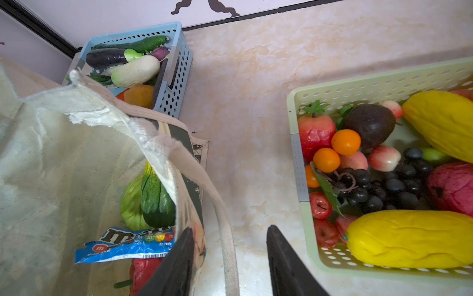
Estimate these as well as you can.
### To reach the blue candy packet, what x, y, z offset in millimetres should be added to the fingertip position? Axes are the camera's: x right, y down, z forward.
[-127, 68, 104]

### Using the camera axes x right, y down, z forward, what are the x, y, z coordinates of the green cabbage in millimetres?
[-150, 91, 251]

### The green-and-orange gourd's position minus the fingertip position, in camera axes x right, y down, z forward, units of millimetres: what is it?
[-106, 30, 145]

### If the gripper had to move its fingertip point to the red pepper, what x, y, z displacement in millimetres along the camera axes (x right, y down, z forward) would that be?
[-107, 99, 111]

